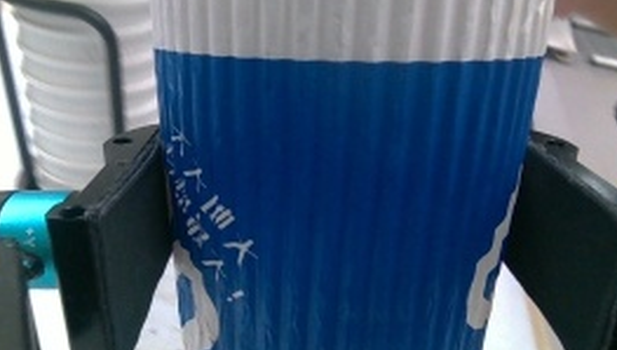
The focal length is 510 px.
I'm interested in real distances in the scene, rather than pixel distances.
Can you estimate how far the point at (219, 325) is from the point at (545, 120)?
About 2.132 meters.
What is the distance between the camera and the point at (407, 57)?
About 0.064 meters.
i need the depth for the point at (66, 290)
About 0.070 meters.
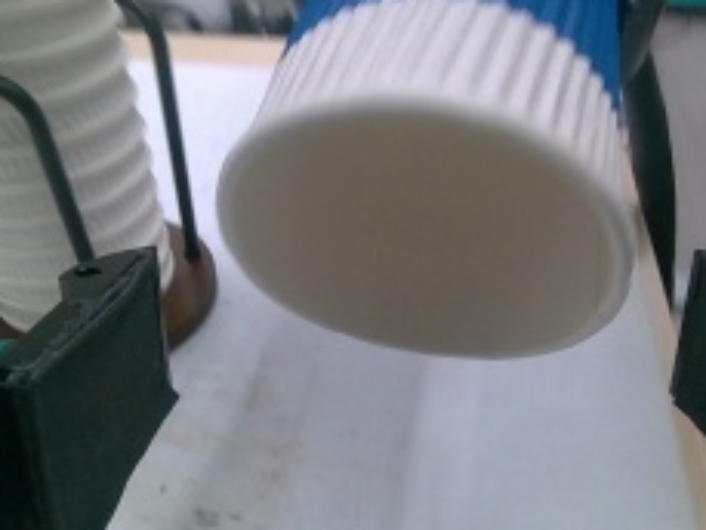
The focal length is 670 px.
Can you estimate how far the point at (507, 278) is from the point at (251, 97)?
About 0.414 meters.
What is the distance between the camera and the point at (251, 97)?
About 0.488 meters.
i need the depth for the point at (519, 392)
About 0.266 meters.
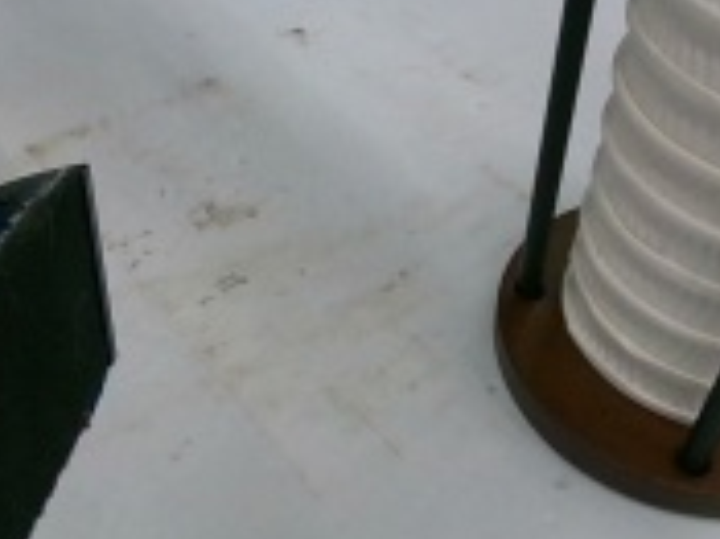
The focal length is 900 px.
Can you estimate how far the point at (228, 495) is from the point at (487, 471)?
About 0.063 meters.
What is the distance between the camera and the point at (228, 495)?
About 0.215 meters.
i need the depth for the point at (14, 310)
About 0.085 meters.
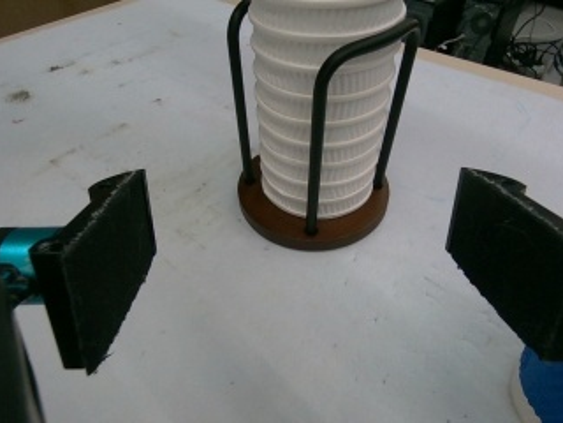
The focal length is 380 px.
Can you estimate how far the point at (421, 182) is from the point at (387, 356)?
About 0.143 meters.
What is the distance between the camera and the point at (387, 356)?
About 0.197 meters.
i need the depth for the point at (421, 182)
About 0.290 meters.
